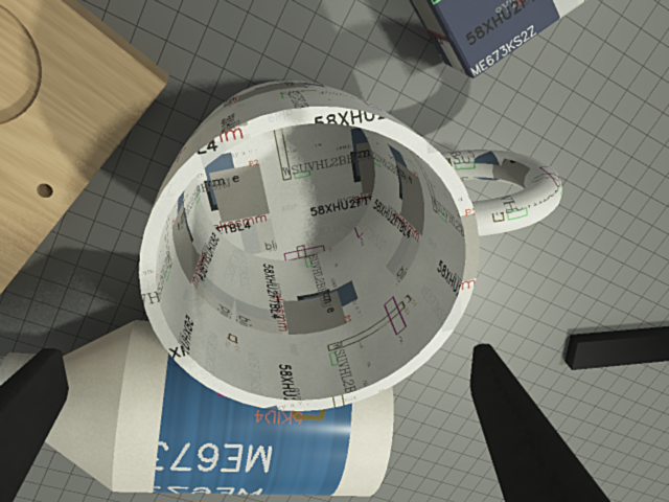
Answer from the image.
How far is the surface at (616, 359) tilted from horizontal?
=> 0 deg
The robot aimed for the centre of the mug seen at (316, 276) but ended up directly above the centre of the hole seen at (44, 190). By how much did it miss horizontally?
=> 0.079 metres
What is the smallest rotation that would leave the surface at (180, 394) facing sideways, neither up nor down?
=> 43 deg
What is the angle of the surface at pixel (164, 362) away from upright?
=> 23 deg
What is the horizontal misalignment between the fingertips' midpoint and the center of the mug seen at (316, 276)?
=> 0.017 metres
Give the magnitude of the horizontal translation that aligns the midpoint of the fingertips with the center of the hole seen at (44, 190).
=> 0.064 metres
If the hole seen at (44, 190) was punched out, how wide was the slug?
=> 0.005 metres
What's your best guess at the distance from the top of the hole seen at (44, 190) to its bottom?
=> 0.009 metres
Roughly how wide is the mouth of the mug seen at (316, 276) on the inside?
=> 0.080 metres
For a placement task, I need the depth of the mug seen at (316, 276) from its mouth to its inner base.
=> 0.072 metres
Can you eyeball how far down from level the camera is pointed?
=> 62 deg
